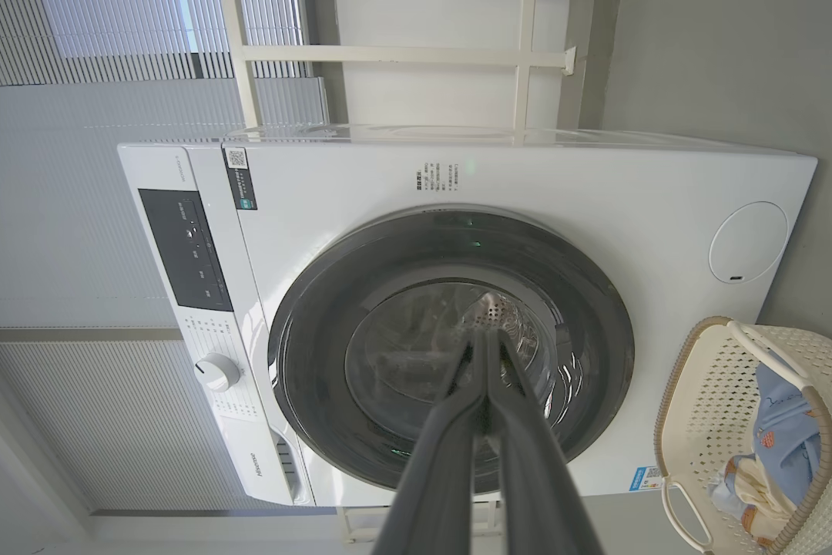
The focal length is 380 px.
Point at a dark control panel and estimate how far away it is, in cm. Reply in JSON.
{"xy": [186, 250], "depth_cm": 42.4}
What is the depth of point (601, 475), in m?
0.640
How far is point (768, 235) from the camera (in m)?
0.463
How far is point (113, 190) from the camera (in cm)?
109.8
